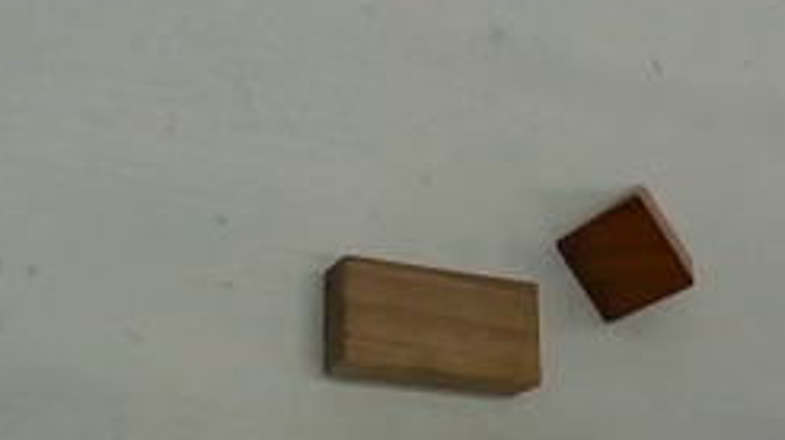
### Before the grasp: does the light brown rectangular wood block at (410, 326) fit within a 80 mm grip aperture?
Yes.

